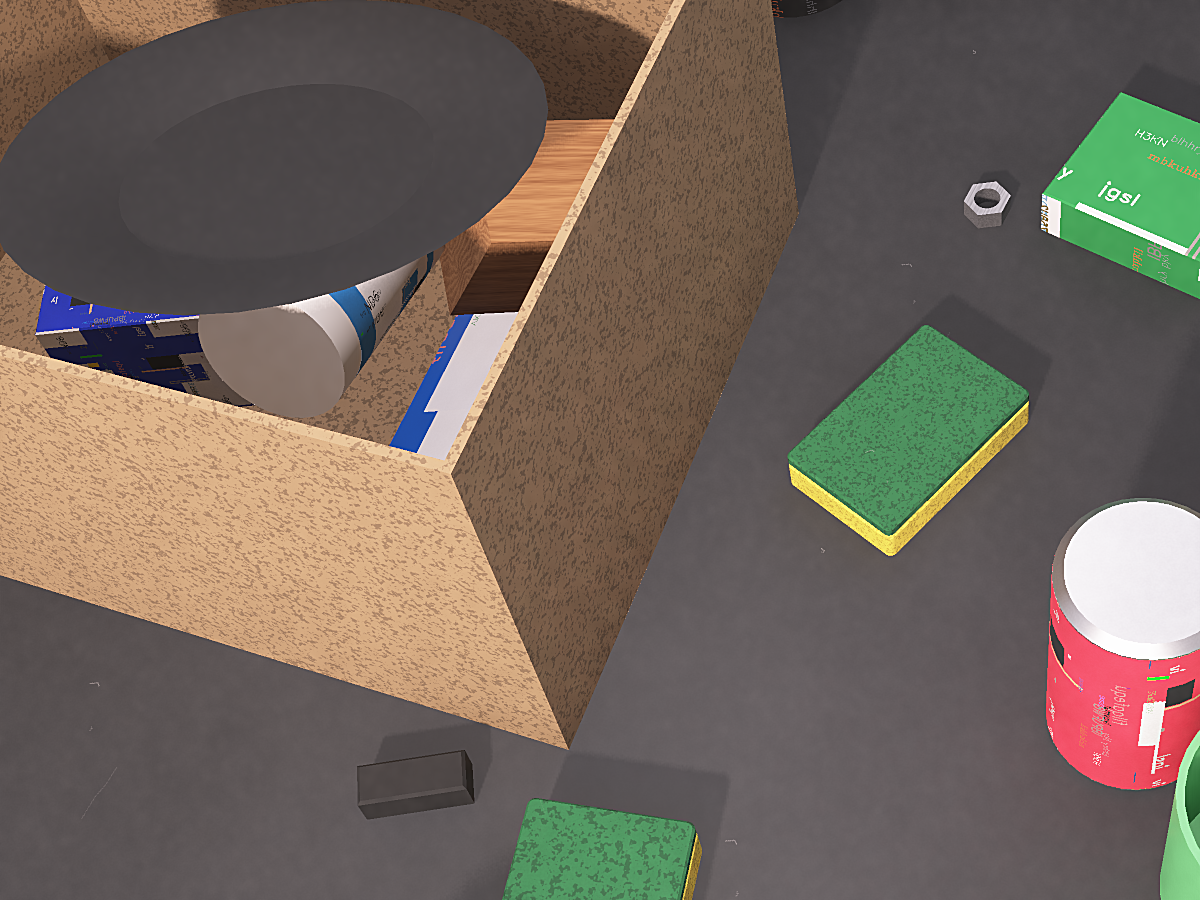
A straight line from the nut at 987,195 to the block at 415,784 would be 15.5 inches long.
A straight line from the plate at 269,157 to the can at 1126,642 would be 15.7 inches long.
A straight line from the spot at 719,149 to the spot at 829,49 would be 8.7 inches long.
